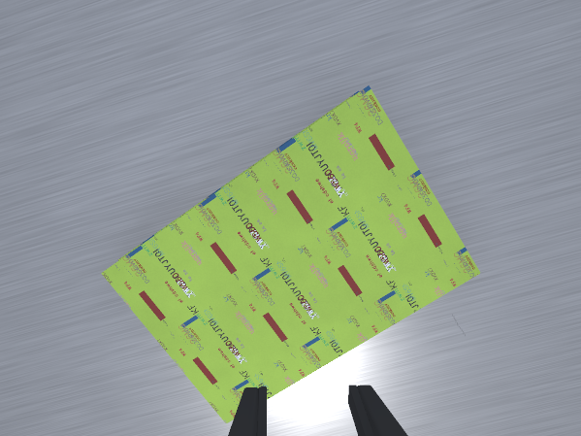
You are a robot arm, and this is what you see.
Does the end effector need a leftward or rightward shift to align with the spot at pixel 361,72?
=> right
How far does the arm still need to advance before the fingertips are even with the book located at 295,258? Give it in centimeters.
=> roughly 11.8 cm
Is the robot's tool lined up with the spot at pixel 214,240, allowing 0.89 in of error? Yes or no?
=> no
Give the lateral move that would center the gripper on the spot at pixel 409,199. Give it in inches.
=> right: 2.7 in
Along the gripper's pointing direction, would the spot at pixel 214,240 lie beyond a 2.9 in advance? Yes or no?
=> yes
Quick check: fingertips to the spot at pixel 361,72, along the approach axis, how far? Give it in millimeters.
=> roughly 142 mm
